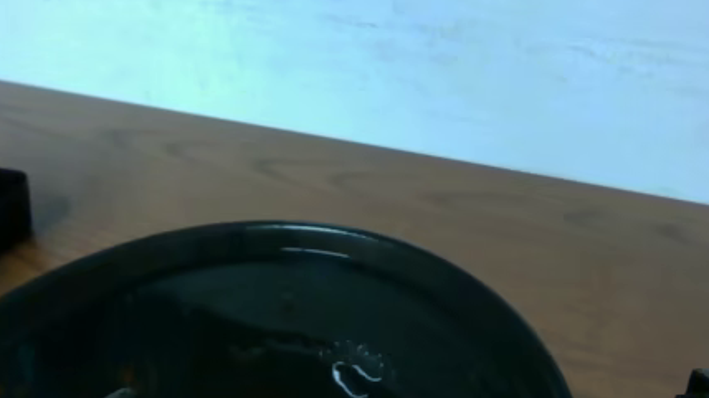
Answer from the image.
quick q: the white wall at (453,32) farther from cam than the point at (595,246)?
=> Yes.
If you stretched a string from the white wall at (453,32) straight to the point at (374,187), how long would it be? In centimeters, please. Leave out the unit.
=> 17.8
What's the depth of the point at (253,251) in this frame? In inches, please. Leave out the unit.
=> 16.5
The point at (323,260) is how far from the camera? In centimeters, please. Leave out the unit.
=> 41.5
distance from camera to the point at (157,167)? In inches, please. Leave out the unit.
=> 22.5
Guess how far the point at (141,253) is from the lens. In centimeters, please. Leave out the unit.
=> 39.5
